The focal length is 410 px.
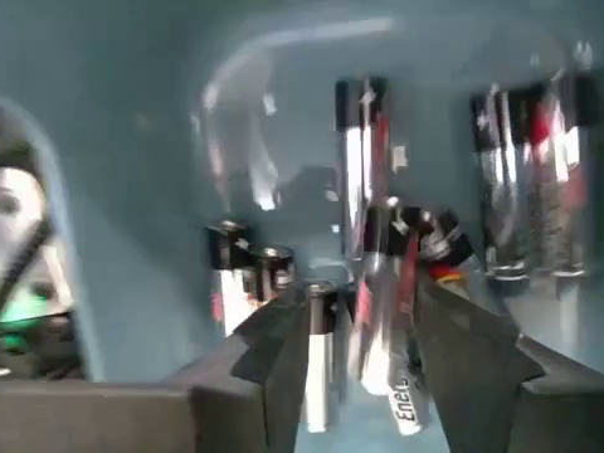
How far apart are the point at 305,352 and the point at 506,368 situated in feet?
0.146

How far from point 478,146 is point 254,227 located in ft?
0.236

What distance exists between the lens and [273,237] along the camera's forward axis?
5.27 inches

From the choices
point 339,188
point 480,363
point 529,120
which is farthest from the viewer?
point 339,188

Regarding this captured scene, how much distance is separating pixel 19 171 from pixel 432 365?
5.42 inches

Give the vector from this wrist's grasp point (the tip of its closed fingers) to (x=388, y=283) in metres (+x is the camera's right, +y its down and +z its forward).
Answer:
(0.006, -0.004, 0.003)

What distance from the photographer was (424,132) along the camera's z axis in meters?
0.112

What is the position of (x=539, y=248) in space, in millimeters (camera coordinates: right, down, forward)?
(65, 6, 107)

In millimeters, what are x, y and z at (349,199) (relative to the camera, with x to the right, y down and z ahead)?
(14, -8, 117)

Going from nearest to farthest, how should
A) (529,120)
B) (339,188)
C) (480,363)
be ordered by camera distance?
1. (480,363)
2. (529,120)
3. (339,188)

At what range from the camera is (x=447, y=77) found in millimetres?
106

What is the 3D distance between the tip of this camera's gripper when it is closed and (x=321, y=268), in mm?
25

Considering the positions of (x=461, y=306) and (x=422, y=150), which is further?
(x=422, y=150)

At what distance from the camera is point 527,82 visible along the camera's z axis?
100mm

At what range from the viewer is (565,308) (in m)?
0.108

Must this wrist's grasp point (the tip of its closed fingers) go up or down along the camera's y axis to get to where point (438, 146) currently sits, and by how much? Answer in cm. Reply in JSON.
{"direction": "up", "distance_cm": 4.2}

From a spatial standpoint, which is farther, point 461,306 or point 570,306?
point 570,306

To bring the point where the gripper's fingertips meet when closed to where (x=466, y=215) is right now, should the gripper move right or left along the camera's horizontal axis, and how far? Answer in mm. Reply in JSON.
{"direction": "right", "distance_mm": 28}

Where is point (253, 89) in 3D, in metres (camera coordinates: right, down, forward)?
(-0.014, -0.041, 0.124)

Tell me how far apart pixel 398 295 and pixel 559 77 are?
69 millimetres

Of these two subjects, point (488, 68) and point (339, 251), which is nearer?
point (488, 68)

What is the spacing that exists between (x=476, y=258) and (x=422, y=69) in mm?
54

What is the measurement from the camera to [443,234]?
0.359ft

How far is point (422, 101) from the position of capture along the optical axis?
110mm

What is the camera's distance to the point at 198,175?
0.421ft

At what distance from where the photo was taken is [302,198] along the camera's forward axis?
0.128m

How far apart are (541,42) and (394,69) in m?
0.037
